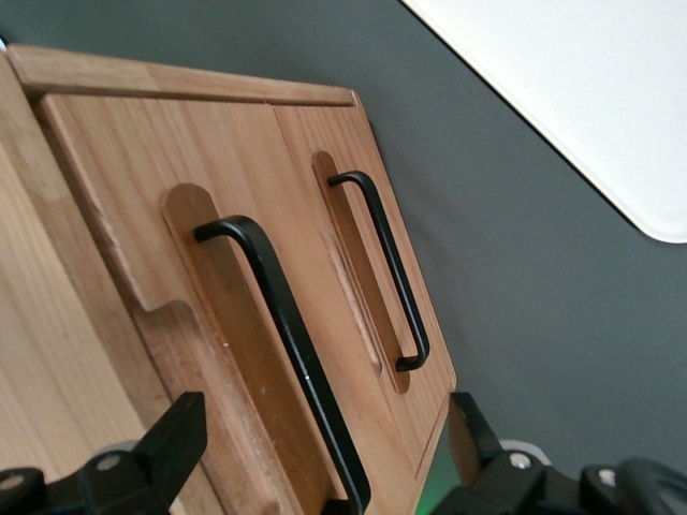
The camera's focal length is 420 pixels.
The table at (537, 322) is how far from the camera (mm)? Approx. 416mm
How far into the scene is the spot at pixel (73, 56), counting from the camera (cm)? Approx. 16cm
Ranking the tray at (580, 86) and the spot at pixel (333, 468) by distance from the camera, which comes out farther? The tray at (580, 86)
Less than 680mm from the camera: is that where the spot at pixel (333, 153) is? Yes
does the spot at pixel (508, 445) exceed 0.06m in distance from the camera Yes
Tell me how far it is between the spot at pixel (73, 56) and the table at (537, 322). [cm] Approx. 42cm
